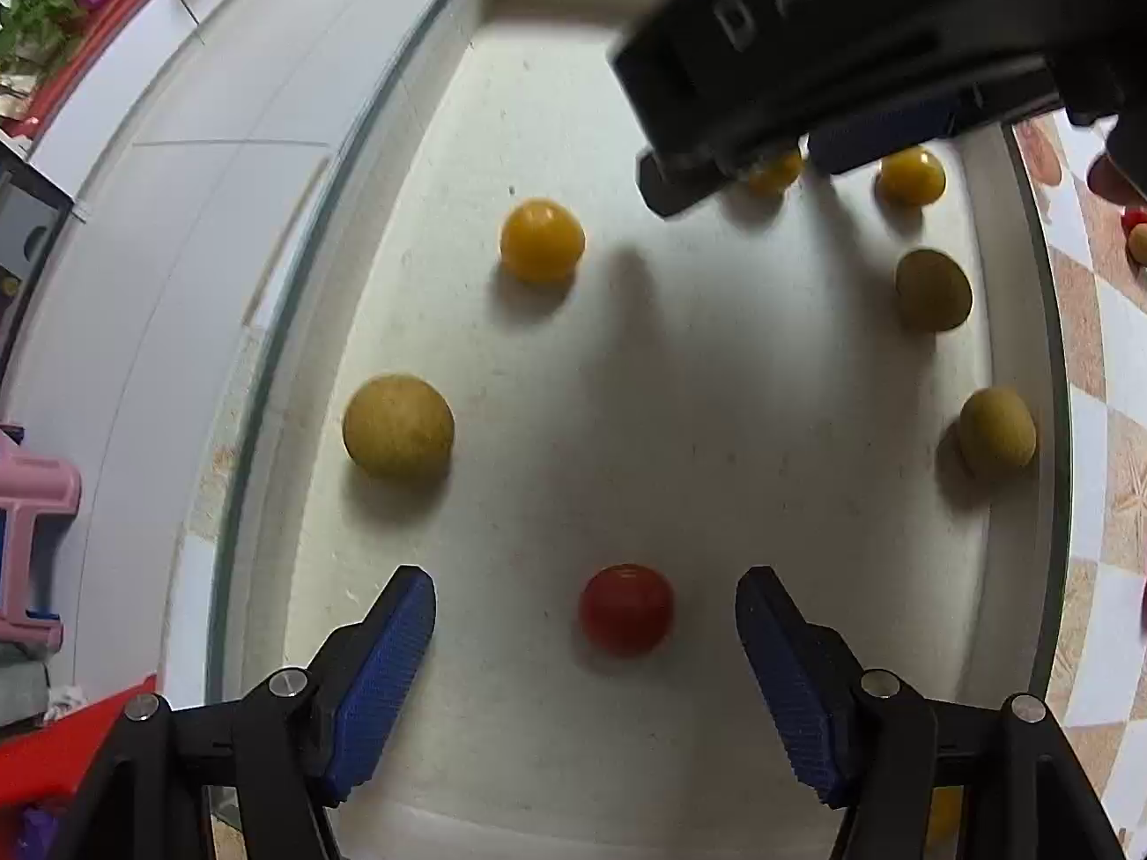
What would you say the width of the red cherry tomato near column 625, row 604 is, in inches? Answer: About 0.9 in.
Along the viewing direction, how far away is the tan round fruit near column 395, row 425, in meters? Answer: About 0.112 m.
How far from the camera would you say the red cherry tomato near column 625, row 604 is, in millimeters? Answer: About 119 mm.
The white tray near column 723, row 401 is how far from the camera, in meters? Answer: About 0.139 m.
